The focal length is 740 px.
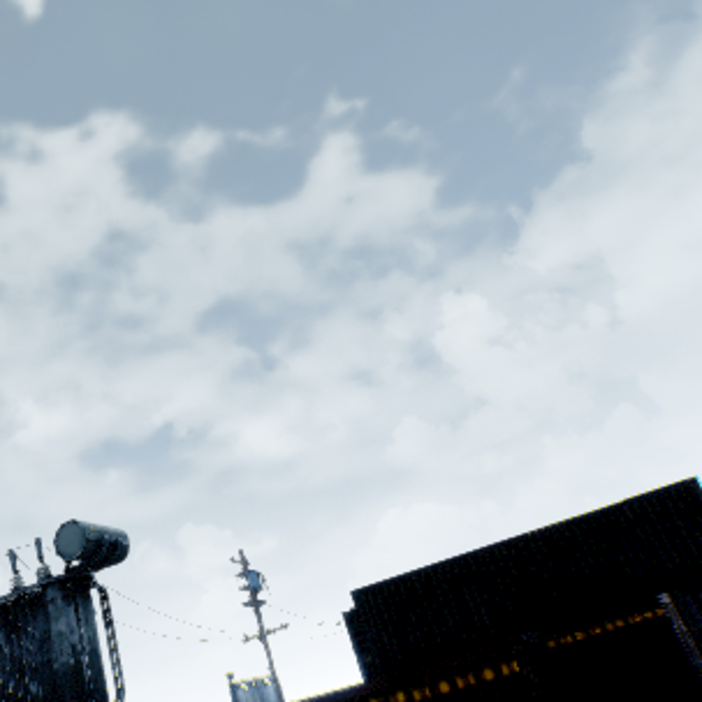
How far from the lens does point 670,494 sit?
2726 centimetres

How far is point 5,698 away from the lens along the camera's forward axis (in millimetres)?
13756

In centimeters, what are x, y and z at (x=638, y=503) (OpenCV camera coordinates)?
(900, 506, 2737)

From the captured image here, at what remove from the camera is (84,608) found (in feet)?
49.0

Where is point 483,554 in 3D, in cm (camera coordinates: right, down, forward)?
(416, 718, 2796)

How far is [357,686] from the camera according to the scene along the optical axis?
15767 mm

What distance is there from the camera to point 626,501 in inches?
1081

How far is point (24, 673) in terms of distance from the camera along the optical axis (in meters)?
14.4

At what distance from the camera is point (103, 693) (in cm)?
1445

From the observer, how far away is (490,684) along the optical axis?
15290mm

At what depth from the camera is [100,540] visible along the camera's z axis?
49.6 ft
